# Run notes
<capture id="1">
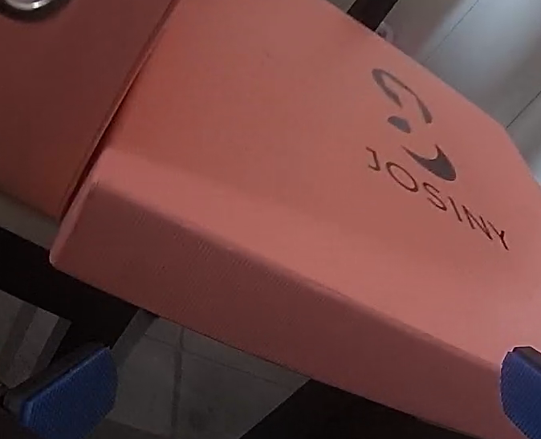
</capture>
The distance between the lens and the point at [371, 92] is 331 mm.
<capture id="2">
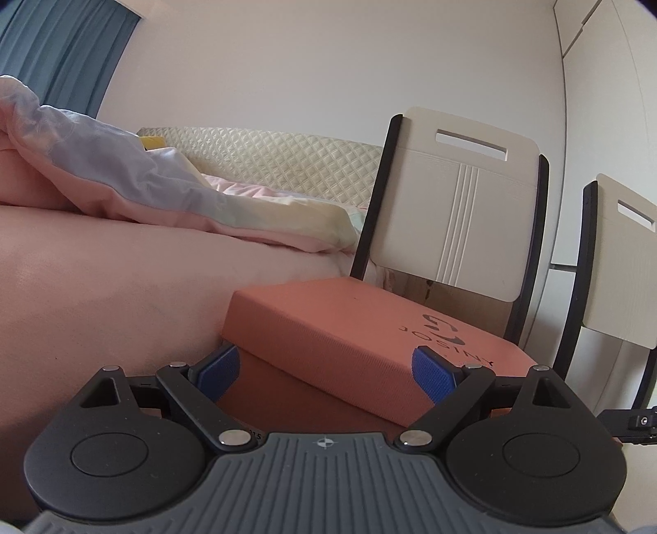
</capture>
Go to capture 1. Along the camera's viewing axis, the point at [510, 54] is 874 mm out.
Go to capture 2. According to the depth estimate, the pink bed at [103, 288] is 126 mm from the camera.
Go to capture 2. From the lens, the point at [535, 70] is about 1091 mm away.
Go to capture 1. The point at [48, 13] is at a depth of 129 mm.
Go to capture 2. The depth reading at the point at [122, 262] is 163 mm.
